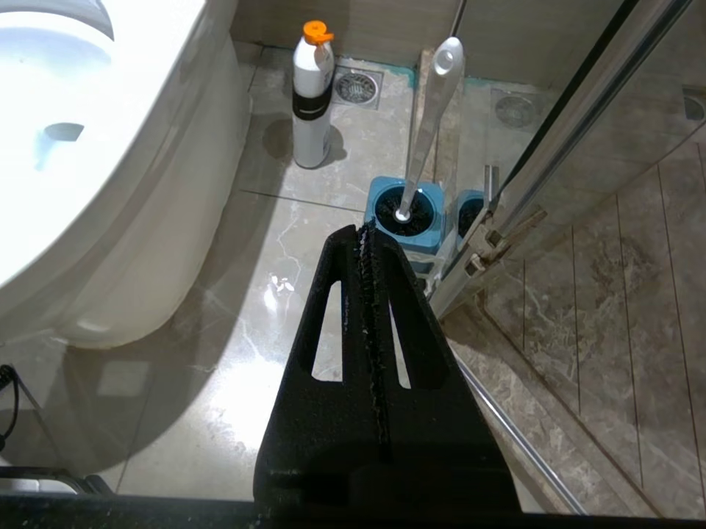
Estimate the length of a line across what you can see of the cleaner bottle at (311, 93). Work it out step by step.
True size: about 6.0 cm
Endpoints: (293, 93), (331, 95)
Apparent size = sqrt((331 - 293)^2 + (95 - 93)^2) = 38 px
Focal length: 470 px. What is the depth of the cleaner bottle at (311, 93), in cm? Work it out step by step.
Distance = focal length * true size / apparent size = 470 * 6.0 / 38 = 74.2 cm
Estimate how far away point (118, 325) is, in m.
0.650
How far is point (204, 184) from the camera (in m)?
0.726
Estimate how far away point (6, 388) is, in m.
0.691
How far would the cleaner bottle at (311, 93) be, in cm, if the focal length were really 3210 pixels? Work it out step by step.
Distance = focal length * true size / apparent size = 3210 * 6.0 / 38 = 506.8 cm
